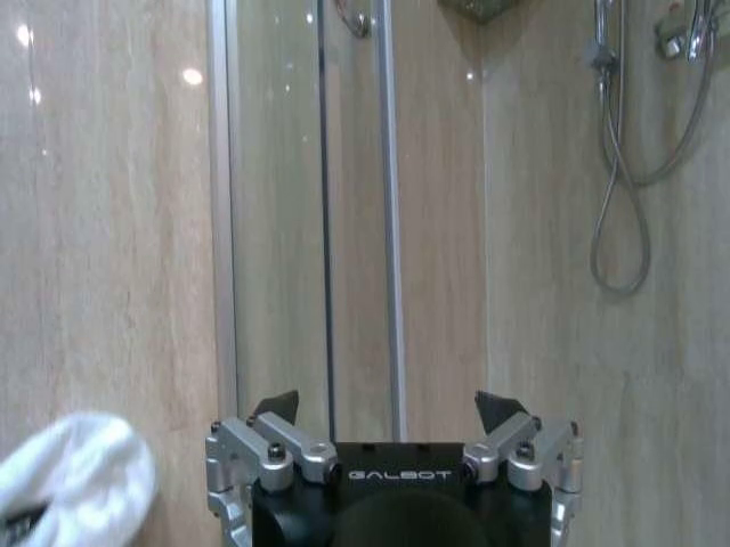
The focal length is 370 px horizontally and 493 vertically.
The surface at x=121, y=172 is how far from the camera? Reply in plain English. The camera is 640 millimetres from the surface at x=121, y=172.
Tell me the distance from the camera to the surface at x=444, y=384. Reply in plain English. Close to 1112 millimetres.
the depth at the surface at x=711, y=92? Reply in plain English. I'd say 791 millimetres.
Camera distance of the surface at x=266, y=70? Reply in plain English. That's 771 millimetres.
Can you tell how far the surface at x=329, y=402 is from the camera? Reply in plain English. Its depth is about 442 millimetres.
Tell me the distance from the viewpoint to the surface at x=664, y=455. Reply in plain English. It's about 846 millimetres away.
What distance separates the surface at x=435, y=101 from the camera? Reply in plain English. 1101 millimetres from the camera.
